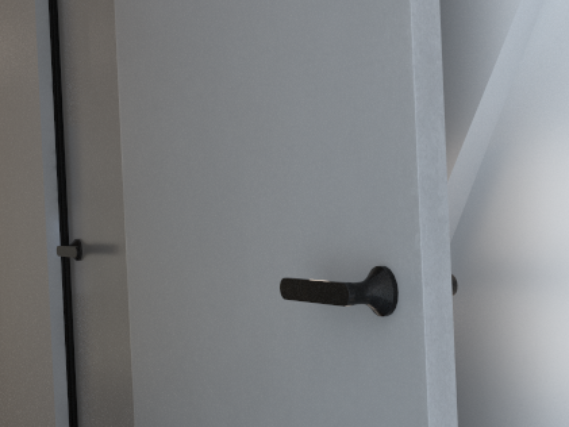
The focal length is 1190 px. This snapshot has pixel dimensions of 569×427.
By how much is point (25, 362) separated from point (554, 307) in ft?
7.79

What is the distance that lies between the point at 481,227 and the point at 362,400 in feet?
0.89

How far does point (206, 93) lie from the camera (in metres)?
1.83

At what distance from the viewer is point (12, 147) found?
3.50 meters

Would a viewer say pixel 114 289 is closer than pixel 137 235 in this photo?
No

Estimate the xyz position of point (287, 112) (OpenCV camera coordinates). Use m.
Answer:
(0.00, -0.14, 1.60)

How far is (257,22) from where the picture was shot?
5.46ft

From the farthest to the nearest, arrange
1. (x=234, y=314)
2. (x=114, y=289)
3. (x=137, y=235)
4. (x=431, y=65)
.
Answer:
(x=114, y=289) > (x=137, y=235) > (x=234, y=314) > (x=431, y=65)

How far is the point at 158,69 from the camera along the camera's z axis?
6.52 ft

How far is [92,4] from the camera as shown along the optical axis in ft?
9.77

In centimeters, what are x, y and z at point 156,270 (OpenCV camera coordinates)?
(-22, 10, 204)

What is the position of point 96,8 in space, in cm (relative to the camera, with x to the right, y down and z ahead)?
(-47, -51, 295)

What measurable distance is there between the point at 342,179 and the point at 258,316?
31 centimetres

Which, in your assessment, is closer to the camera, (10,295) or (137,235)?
(137,235)

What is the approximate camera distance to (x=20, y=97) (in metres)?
3.40

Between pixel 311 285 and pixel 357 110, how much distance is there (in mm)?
220

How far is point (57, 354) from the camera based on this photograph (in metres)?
3.25

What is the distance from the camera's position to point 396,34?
1.36 metres

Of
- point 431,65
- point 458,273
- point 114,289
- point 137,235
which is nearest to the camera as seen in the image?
point 431,65

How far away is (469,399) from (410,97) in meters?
0.45

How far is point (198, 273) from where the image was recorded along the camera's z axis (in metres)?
1.89

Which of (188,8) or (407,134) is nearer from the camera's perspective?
(407,134)

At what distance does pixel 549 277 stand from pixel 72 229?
6.57 feet
